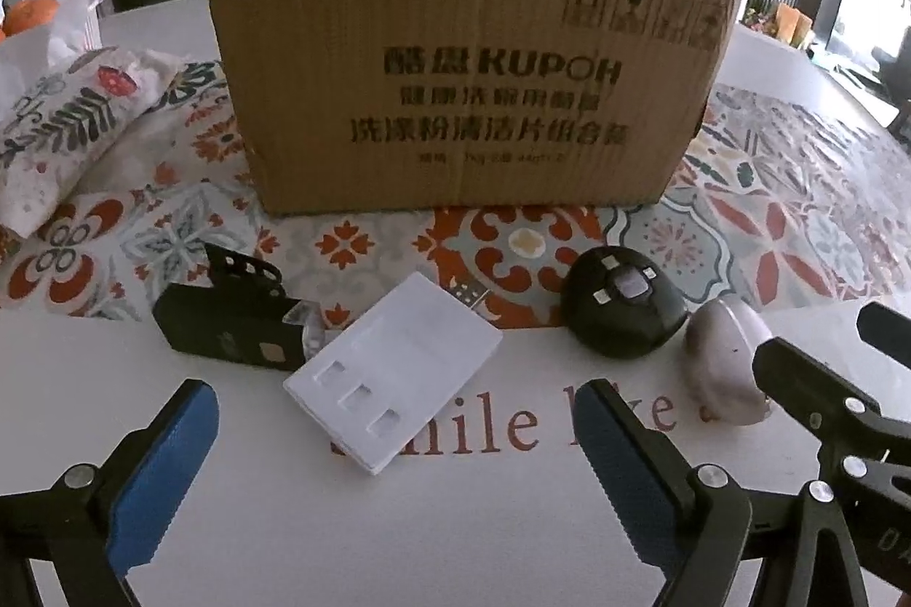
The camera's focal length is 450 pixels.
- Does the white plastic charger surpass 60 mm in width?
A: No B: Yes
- A
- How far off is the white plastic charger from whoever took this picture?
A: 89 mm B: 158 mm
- B
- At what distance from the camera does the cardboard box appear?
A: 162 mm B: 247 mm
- A
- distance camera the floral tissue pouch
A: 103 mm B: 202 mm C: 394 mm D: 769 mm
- B
